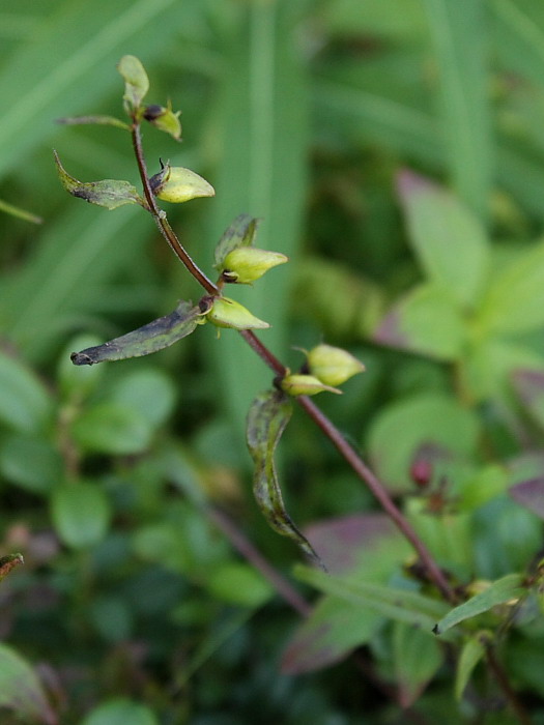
- For this image, determine the depth of the melampyrum pratense plant. Answer in m.
- 0.188 m
- Length of the straight line joining the green leaf with dark spot at (265, 473) and the green seed pod at (250, 264), in m?
- 0.029 m
- What distance is the green seed pod at (250, 264) from the camera at, in m?
- 0.176 m
- Compare the depth of the point at (449, 535) and the green leaf with dark spot at (265, 473); which is closer to the camera?
- the green leaf with dark spot at (265, 473)
